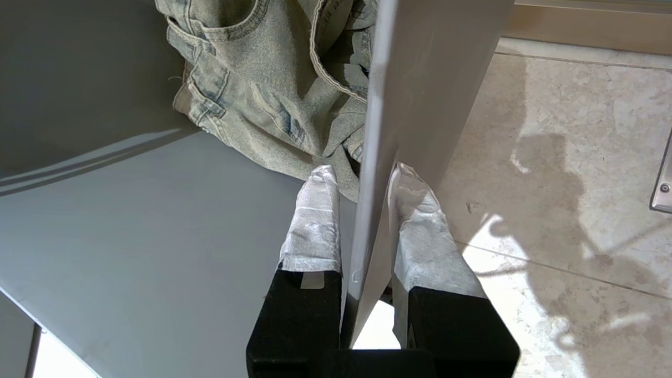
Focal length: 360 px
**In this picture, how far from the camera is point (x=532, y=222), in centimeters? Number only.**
60.2

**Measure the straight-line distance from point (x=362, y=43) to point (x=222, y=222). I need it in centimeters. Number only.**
19.2

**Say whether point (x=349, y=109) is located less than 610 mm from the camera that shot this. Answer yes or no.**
Yes

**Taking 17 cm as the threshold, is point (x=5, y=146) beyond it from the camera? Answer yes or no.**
Yes

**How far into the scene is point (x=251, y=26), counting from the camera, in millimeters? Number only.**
266

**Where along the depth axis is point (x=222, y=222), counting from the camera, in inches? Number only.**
12.0

